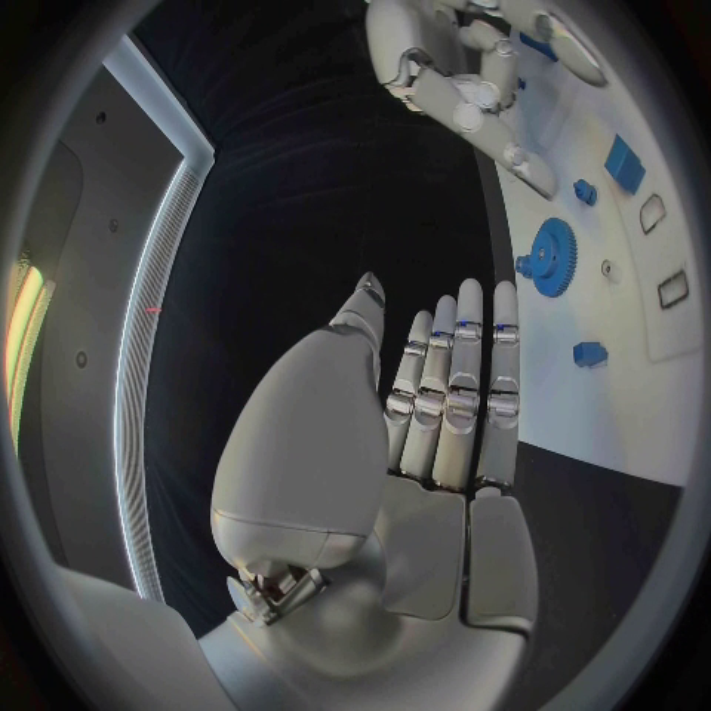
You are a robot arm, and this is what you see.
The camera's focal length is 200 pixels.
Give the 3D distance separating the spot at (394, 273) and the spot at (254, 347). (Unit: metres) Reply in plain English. As the crow flies, the spot at (394, 273) to the spot at (254, 347) is 0.557 m.
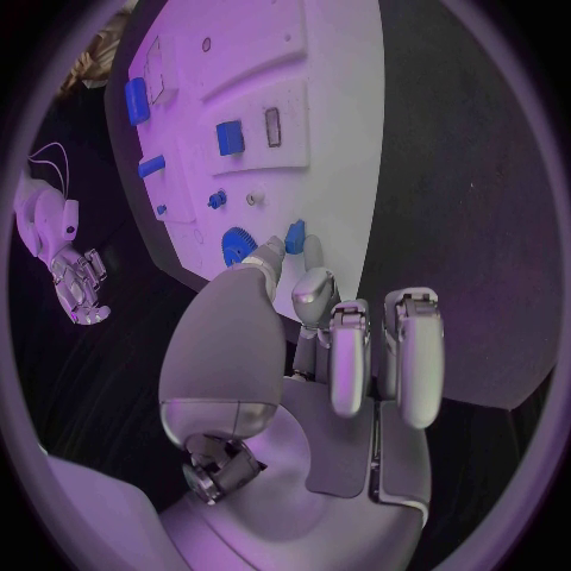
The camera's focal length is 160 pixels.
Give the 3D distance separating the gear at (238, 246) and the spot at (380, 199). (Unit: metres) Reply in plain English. As the crow flies, the gear at (238, 246) to the spot at (380, 199) is 0.158 m.
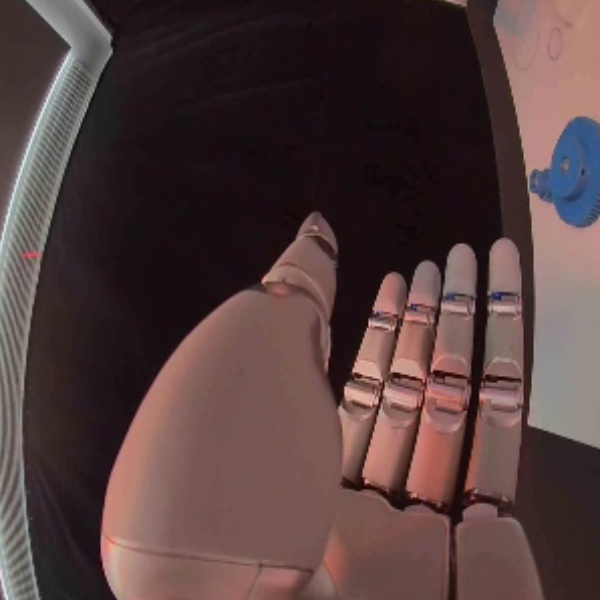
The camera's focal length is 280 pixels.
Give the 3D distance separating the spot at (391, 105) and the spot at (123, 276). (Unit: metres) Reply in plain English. As the crow flies, the spot at (391, 105) to the spot at (123, 276) is 0.895 m.
